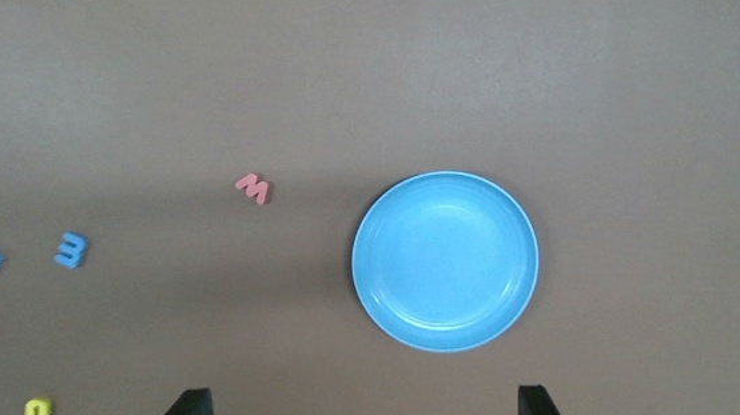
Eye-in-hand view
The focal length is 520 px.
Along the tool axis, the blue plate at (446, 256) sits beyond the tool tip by 15.7 inches.
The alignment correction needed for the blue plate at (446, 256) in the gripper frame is 2.5 inches to the right and 1.6 inches down.
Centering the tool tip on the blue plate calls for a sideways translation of 2.5 inches to the right.
